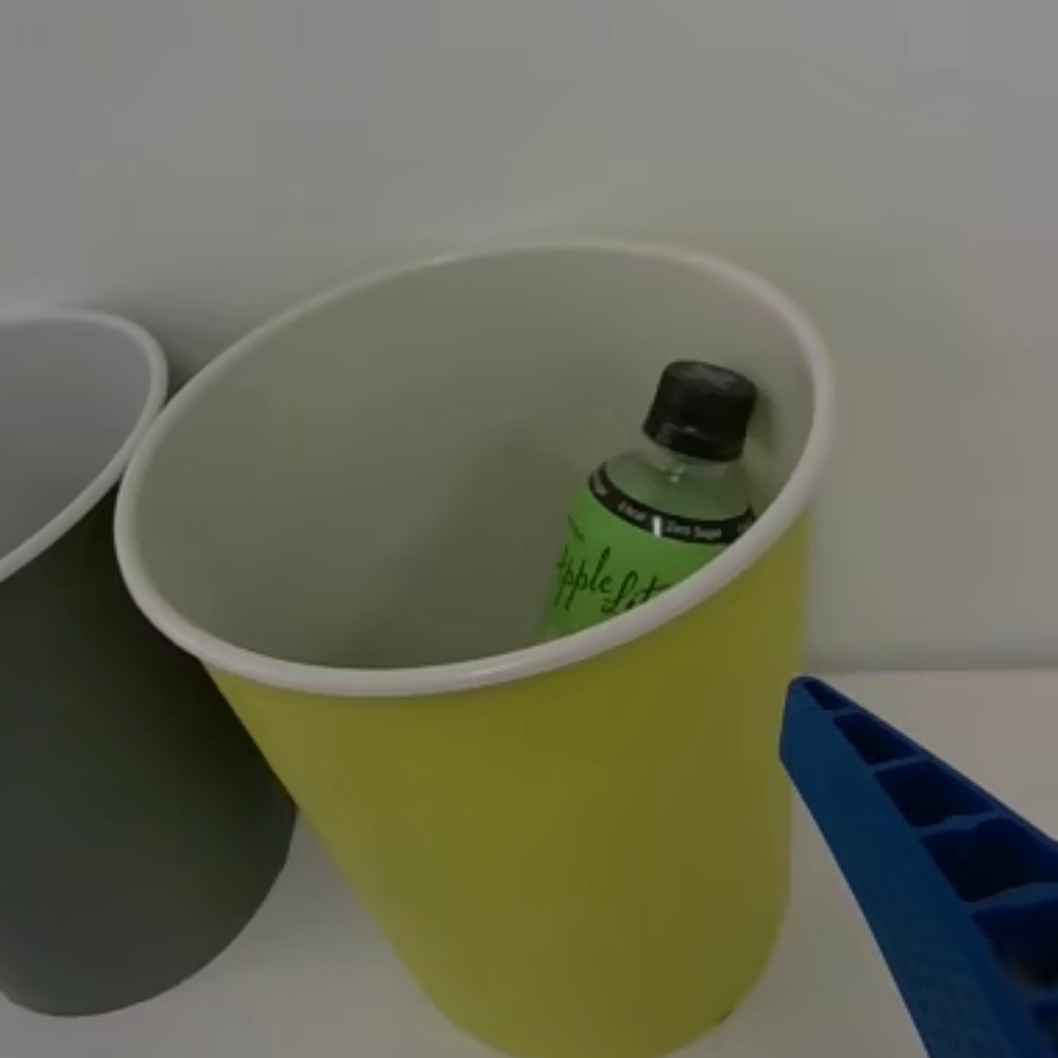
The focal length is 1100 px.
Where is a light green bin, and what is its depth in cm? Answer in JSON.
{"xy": [583, 850], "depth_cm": 28.8}
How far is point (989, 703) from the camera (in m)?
0.451
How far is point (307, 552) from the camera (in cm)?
41.1
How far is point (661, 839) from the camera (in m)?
0.296
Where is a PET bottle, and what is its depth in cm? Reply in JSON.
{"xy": [652, 513], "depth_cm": 33.5}
